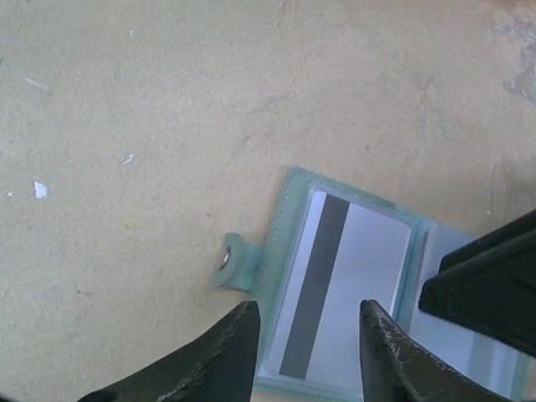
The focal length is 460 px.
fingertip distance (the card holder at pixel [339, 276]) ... 0.070 metres.
